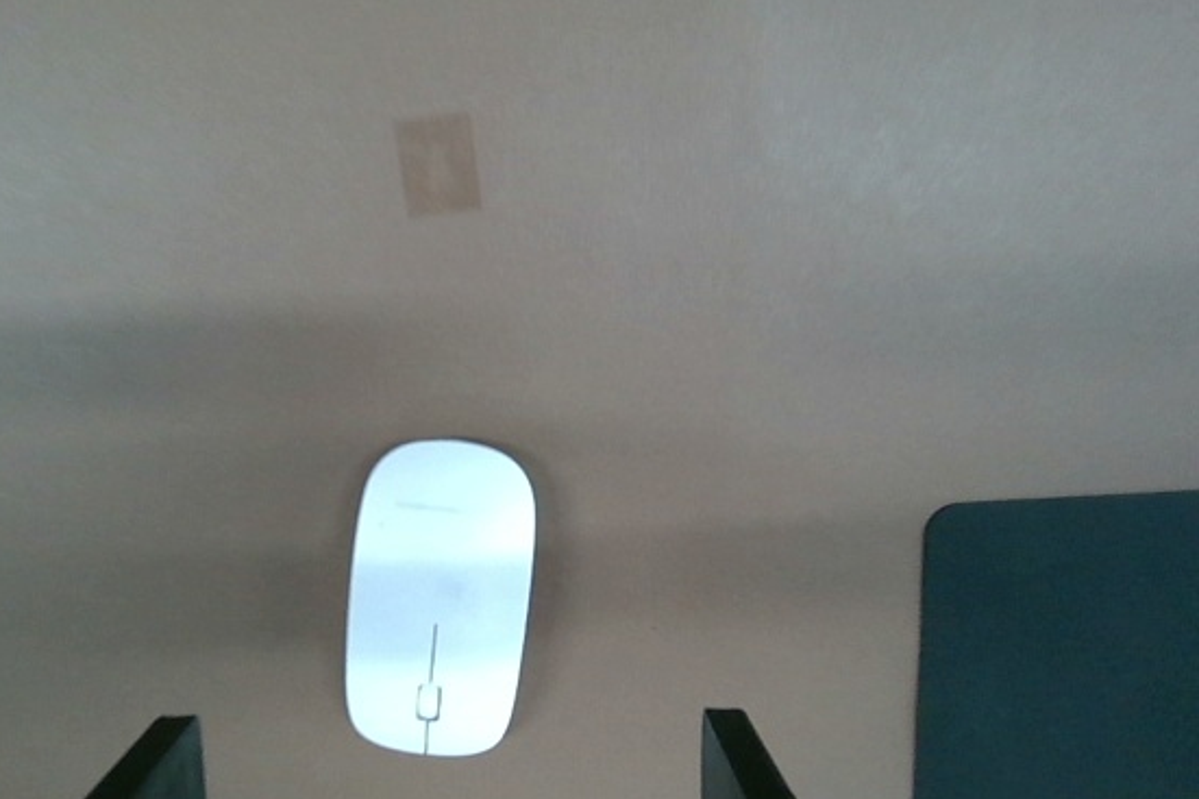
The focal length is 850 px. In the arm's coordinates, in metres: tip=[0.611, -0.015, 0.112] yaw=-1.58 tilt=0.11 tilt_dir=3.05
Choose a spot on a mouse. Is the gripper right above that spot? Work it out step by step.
Mouse: at (440, 599)
Going straight down, the gripper lands at: (481, 526)
Gap right in the picture ≈ -0.014 m
Gap up in the picture ≈ -0.025 m
Picture right, in the arm's axes = (cos(yaw), sin(yaw)) = (cos(-1.58), sin(-1.58)) = (-0.009, -1.000)
Picture up, in the arm's axes = (-sin(yaw), cos(yaw)) = (1.000, -0.009)
Move = gap right × picture right + gap up × picture up = -0.014 × (-0.009, -1.000) + (-0.025) × (1.000, -0.009) = (-0.025, 0.014) m
New position = tip + move = (0.611, -0.015) + (-0.025, 0.014) = (0.586, -0.001) m
Length of the move = √((-0.025)² + 0.014²) = 0.029 m
Lined up (within 0.02 m)? 0.029 ≥ 0.02, so no
